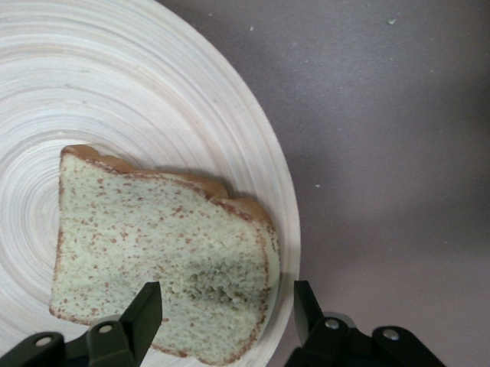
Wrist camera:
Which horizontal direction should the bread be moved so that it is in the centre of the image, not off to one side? right
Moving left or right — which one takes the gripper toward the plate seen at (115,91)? left
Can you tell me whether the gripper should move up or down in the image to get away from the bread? down
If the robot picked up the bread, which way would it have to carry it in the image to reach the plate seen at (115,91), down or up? up
